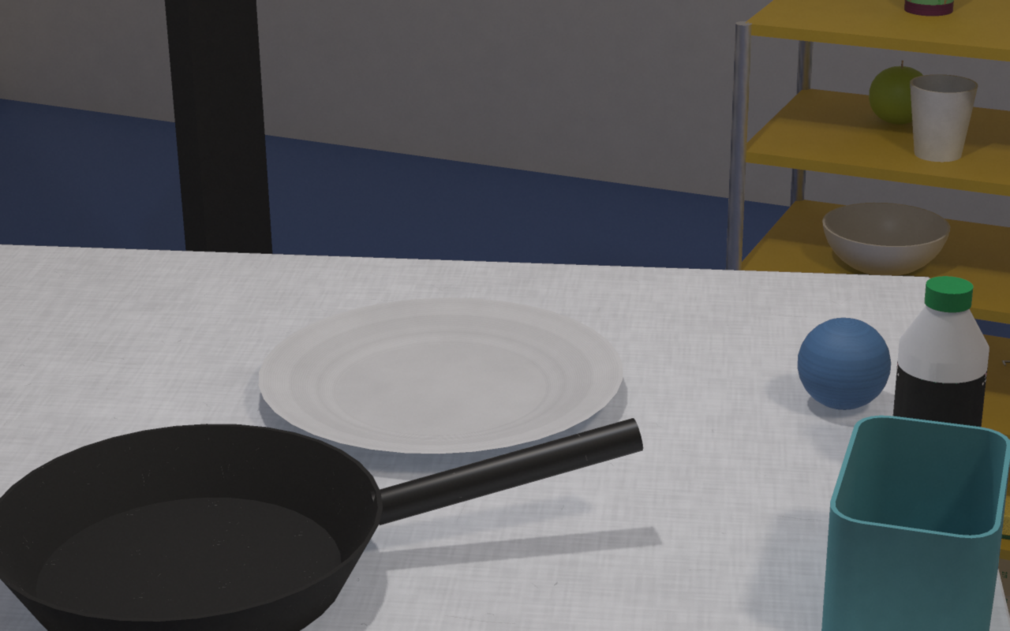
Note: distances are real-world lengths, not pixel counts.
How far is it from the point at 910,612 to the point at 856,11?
1.55m

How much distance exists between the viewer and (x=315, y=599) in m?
1.07

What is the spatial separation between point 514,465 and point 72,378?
42.3 centimetres

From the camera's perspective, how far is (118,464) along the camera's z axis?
1.22 meters

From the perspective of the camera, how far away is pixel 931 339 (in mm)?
1201

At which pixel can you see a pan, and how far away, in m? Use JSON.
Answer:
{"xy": [227, 524], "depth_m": 1.202}

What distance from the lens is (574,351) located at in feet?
4.66

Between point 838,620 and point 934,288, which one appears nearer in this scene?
point 838,620

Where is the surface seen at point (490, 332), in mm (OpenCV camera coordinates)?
(-11, 13, 1463)

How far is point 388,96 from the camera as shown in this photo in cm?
466.4

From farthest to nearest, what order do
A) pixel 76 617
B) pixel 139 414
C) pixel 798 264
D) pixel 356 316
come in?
pixel 798 264 > pixel 356 316 > pixel 139 414 > pixel 76 617

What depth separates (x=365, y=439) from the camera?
128.5 centimetres

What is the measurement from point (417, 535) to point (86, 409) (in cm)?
31.2

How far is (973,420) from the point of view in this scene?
1218 mm

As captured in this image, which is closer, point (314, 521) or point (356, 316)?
point (314, 521)

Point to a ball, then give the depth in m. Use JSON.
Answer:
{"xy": [843, 364], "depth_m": 1.314}

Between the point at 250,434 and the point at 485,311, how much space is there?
11.91 inches

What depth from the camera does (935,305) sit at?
119.9 cm

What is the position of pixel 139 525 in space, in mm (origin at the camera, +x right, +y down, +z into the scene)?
(-236, 135, 1201)
